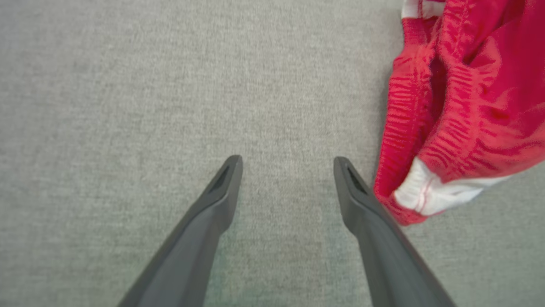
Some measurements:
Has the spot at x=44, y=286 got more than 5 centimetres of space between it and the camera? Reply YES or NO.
YES
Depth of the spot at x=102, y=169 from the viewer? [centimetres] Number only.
10.1
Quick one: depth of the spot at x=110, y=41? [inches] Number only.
5.0
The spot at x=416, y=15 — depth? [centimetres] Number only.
17.9
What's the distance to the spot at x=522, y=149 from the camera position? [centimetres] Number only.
8.6
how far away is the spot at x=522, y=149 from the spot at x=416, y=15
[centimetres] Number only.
14.8
